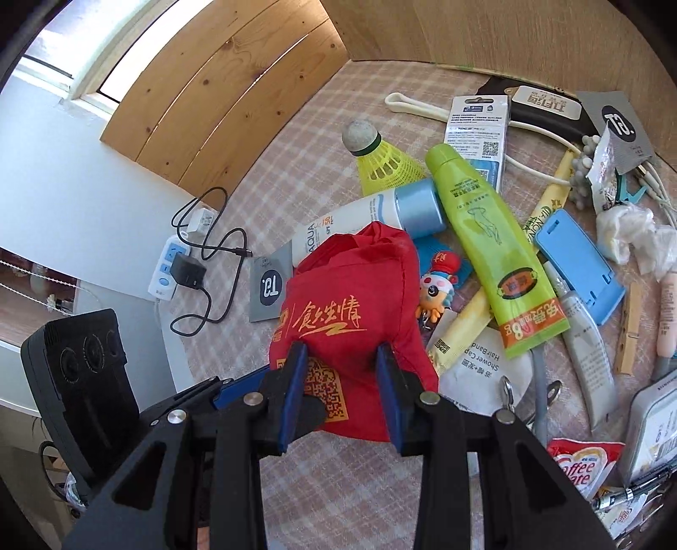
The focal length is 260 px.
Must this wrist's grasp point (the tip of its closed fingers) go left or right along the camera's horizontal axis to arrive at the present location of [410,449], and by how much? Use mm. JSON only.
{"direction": "right", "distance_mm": 20}

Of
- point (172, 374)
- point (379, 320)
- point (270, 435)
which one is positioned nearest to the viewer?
point (270, 435)

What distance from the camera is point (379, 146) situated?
0.172 metres

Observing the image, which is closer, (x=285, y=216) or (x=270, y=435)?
(x=270, y=435)

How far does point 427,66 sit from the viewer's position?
0.240 m

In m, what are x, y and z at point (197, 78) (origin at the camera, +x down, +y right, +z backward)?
(-0.312, -0.218, -0.262)

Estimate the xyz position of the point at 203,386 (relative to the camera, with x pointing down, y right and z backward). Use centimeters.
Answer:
(7.4, -9.7, -15.6)

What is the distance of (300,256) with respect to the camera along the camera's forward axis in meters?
0.233

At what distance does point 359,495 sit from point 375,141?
0.273 meters

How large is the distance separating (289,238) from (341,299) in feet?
0.571

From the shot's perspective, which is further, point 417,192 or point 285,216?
point 285,216

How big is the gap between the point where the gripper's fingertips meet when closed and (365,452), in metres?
0.104

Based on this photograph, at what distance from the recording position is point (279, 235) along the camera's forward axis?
0.946 feet

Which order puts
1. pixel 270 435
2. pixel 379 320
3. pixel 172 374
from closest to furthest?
pixel 270 435, pixel 379 320, pixel 172 374

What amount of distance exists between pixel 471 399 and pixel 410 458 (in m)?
0.066

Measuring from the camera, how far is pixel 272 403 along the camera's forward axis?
77mm

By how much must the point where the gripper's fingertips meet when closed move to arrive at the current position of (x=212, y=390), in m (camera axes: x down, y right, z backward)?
(0.035, -0.085, -0.019)

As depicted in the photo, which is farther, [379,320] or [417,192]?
[417,192]

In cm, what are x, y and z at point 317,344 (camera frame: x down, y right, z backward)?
(2.8, -1.0, -11.6)

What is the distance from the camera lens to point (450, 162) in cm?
16.1

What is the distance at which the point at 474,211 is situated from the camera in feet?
0.495

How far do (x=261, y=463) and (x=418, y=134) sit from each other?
374mm

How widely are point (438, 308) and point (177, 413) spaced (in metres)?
0.147

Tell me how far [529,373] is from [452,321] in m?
0.061

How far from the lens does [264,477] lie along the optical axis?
0.212 metres

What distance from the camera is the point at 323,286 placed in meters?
0.131

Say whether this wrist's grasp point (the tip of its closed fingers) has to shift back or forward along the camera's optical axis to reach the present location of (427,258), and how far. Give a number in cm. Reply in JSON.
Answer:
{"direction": "forward", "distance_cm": 5.4}
